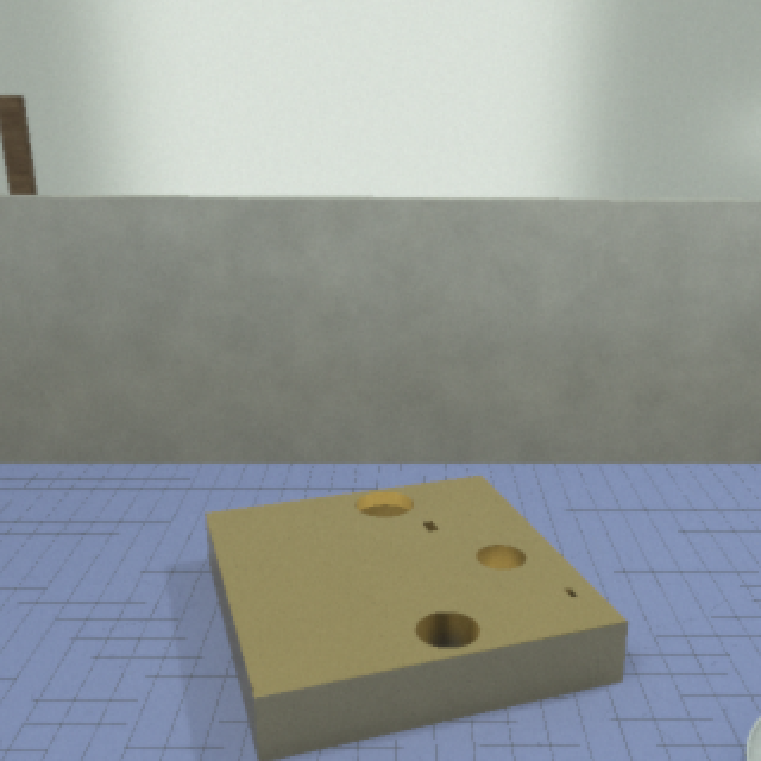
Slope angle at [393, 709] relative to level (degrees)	90 deg
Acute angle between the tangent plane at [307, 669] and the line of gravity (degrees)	90 deg
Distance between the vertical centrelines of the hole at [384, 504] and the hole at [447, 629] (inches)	7 inches
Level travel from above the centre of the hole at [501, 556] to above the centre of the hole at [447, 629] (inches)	4 inches
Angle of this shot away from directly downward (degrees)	72 deg
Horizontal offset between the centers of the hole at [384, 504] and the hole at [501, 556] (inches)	4 inches
